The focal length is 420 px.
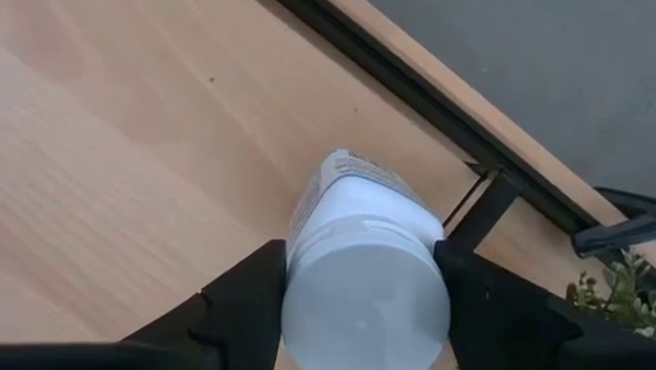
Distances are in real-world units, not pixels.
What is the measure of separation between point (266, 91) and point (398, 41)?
16.1 centimetres

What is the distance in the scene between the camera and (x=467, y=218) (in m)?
0.155

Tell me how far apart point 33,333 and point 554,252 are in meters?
0.362

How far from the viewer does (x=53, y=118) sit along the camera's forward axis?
7.07 inches

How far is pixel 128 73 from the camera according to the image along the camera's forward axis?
0.583ft

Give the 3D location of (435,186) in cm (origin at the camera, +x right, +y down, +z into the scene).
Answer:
(4.8, 0.1, 18.6)

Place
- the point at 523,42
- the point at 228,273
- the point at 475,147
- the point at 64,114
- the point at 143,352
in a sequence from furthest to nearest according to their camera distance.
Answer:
the point at 523,42, the point at 475,147, the point at 64,114, the point at 228,273, the point at 143,352

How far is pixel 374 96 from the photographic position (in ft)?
0.592

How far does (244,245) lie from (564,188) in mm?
259

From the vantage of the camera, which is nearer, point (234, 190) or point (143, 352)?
point (143, 352)

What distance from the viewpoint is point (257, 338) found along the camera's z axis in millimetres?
76

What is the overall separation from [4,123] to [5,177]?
2.4 centimetres

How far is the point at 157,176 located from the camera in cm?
18.4

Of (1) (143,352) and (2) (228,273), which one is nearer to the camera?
(1) (143,352)

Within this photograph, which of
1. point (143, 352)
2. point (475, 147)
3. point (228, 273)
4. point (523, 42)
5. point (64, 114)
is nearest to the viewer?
point (143, 352)

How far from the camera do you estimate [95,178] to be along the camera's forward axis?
18.3 centimetres

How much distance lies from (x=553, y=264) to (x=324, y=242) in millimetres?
322

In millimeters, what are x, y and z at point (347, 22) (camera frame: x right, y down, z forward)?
(14, -117, 298)

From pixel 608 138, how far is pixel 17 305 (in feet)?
3.788

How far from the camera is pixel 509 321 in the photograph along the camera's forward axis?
0.071 metres

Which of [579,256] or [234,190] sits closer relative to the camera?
[234,190]

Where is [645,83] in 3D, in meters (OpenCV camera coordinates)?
(0.751, -0.239, 0.975)

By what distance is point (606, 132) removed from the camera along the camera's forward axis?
3.238ft
